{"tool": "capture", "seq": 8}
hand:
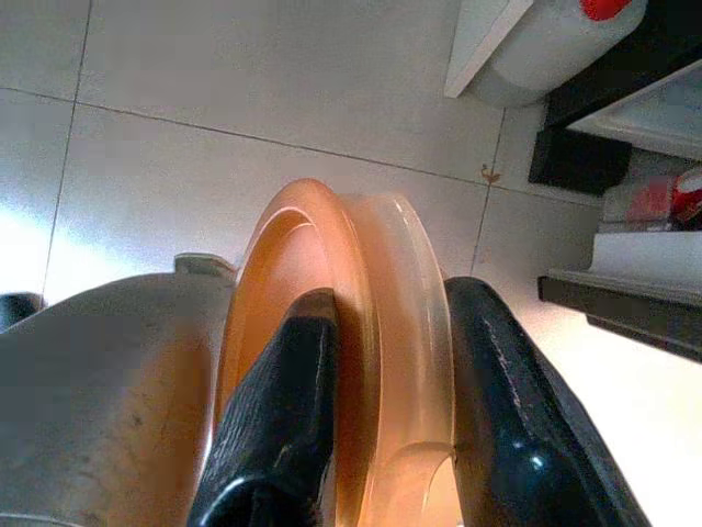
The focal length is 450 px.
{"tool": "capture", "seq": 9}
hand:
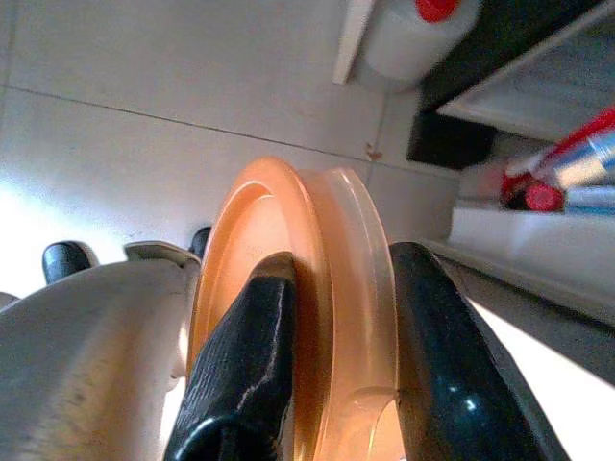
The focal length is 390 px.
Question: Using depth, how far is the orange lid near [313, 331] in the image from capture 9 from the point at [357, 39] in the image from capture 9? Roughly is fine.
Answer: 19 in.

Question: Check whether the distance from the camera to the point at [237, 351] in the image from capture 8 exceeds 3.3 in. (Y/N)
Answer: Y.

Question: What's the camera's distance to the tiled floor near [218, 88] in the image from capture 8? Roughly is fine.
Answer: 25 in.

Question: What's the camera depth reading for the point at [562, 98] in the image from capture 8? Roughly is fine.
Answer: 22 in.

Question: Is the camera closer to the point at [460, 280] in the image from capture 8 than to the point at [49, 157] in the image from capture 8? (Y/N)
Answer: Y.

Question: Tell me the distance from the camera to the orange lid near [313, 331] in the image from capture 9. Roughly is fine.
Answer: 3 in.

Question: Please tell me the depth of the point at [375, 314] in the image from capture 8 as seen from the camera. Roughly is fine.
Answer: 3 in.

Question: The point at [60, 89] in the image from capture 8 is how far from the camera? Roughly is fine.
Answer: 25 in.

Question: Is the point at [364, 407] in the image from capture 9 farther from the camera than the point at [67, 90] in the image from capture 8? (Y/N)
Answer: N.

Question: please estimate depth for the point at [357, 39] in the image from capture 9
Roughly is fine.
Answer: 19 in.

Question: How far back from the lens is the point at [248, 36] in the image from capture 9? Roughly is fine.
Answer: 25 in.

